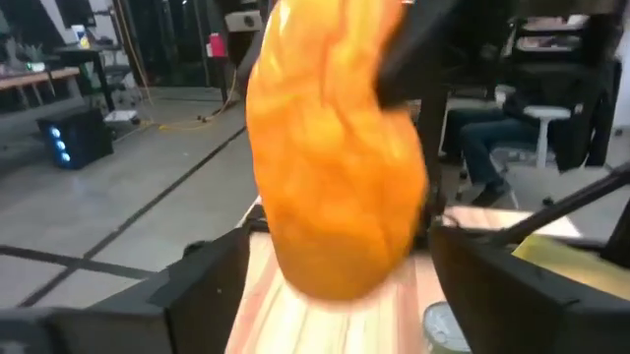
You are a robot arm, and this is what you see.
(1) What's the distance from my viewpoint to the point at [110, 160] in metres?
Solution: About 3.29 m
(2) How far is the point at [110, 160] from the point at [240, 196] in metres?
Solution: About 1.70 m
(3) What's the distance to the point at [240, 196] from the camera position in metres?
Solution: About 2.60 m
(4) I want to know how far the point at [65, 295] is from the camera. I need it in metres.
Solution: About 1.71 m
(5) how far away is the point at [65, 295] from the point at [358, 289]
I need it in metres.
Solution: About 2.20 m
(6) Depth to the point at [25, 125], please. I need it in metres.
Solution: About 3.06 m
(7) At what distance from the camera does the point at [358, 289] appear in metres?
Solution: About 0.11 m
